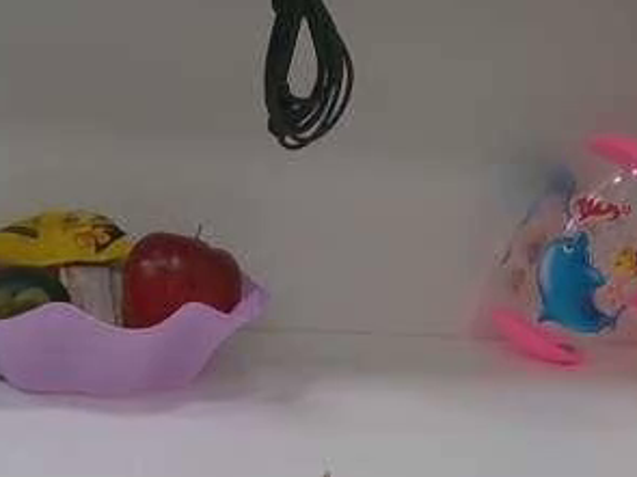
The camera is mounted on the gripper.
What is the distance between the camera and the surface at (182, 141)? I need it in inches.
24.9 in

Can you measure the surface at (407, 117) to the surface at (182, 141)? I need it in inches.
6.8 in

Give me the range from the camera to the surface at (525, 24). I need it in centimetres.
68.1 cm

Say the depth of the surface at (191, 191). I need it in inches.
25.2 in

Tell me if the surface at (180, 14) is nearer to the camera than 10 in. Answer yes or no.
no

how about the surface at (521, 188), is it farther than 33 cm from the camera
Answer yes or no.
yes

